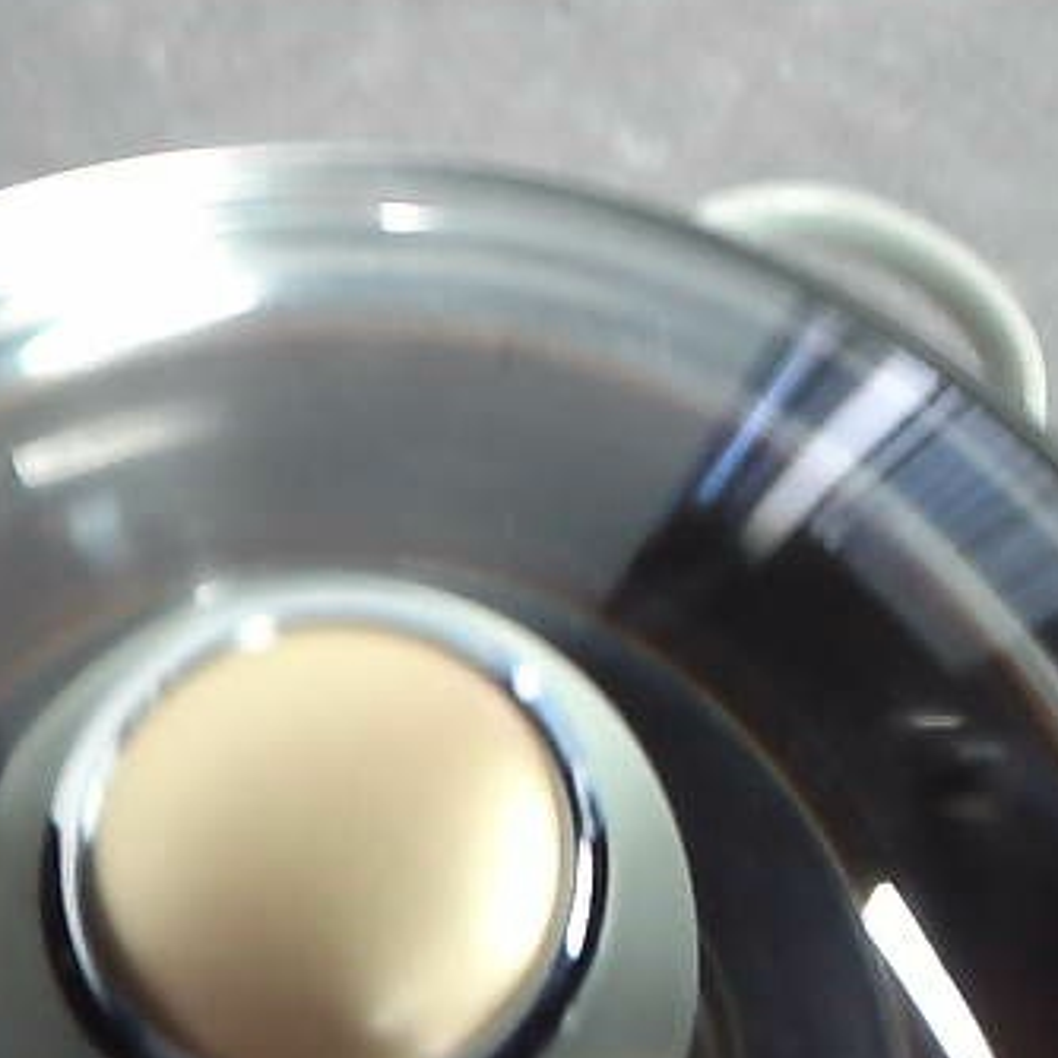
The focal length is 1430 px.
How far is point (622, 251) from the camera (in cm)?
22.2
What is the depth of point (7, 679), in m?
0.219
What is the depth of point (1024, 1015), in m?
0.107
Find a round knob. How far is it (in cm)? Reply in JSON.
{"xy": [331, 866], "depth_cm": 11.9}
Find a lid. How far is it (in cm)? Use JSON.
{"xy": [197, 476], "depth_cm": 22.3}
